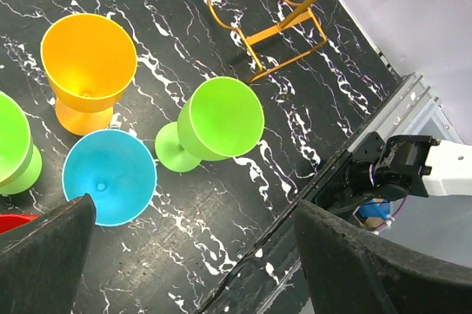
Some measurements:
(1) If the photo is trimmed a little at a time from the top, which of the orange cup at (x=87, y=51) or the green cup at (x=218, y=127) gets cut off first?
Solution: the orange cup
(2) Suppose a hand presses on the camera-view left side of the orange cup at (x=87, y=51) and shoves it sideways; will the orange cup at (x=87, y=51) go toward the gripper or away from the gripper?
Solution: toward the gripper
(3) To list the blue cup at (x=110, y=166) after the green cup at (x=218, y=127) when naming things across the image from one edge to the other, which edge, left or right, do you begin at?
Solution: right
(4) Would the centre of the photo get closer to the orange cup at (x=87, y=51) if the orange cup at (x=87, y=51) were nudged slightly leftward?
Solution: no
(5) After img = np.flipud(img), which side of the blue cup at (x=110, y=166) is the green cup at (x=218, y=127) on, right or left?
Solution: right
